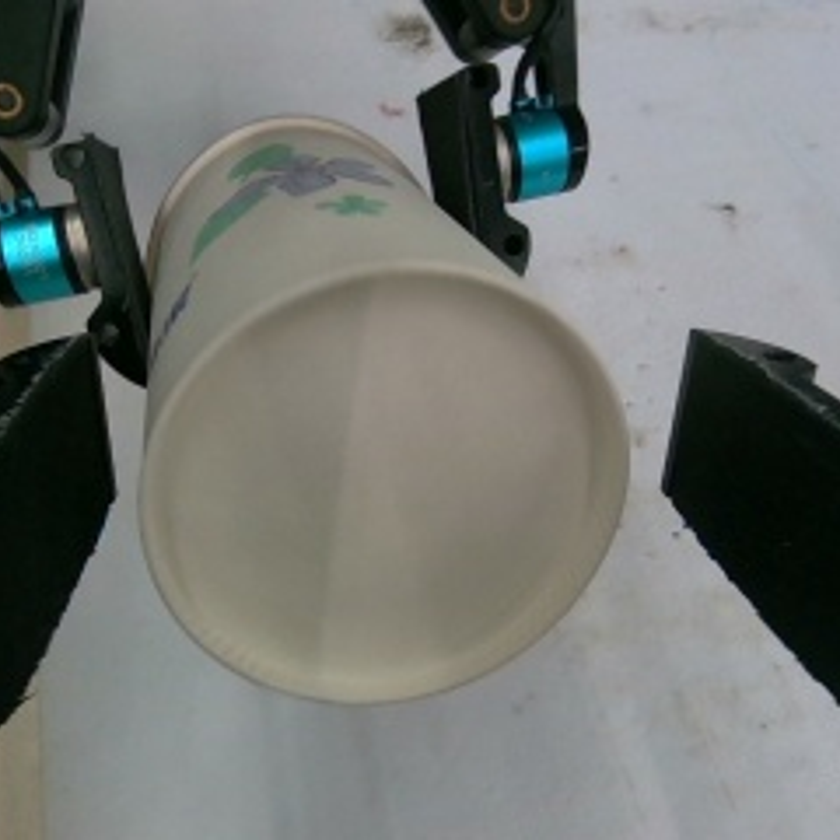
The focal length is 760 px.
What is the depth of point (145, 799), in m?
0.184
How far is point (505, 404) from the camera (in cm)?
8.4
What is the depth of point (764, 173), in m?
0.297
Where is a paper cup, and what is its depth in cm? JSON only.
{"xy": [383, 491], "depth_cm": 8.7}
